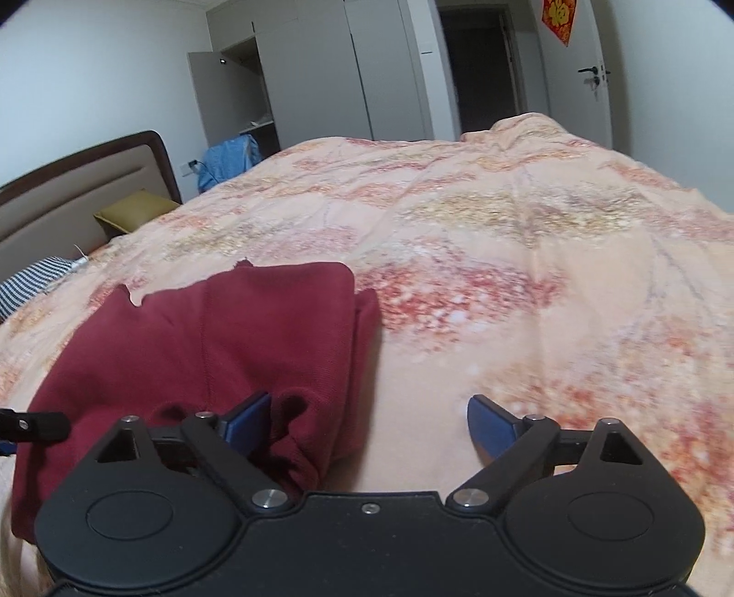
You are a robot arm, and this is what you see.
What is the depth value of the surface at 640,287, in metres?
I'd say 0.211 m.
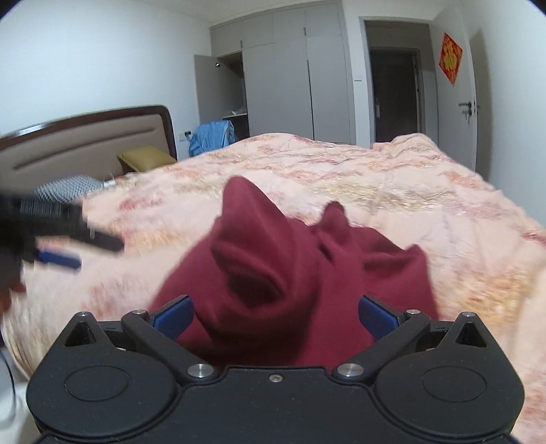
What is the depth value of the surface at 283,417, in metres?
I'd say 0.042 m.
